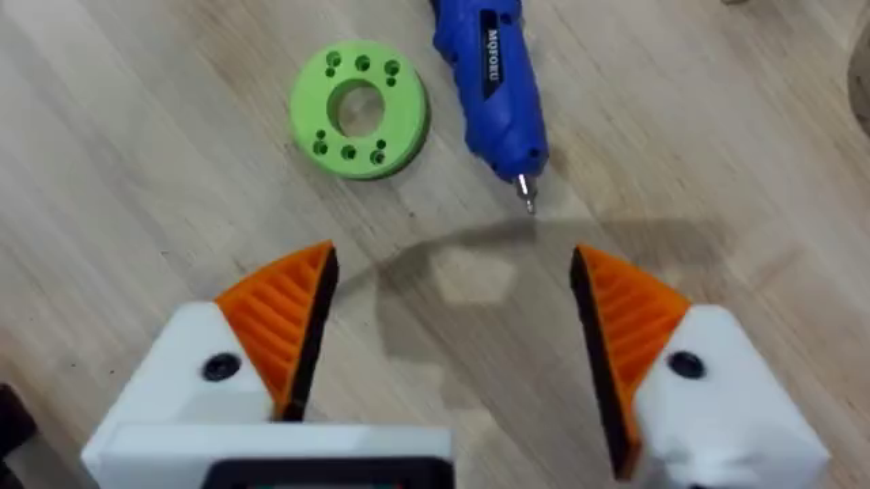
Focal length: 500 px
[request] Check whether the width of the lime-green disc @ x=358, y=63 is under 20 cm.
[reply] yep
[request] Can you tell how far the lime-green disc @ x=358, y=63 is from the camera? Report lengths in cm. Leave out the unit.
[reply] 32
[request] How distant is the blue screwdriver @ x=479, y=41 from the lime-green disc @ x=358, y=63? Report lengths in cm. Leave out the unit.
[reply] 8
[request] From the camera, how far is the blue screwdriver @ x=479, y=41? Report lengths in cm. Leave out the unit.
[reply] 29
